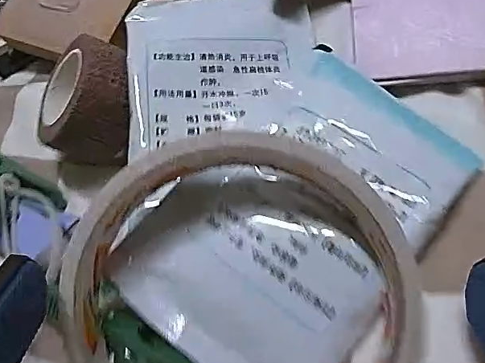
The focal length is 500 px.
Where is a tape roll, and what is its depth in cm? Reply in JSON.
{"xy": [86, 92], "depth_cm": 15.3}
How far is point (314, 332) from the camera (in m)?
0.117
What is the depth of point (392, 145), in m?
0.138
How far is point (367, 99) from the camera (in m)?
0.147
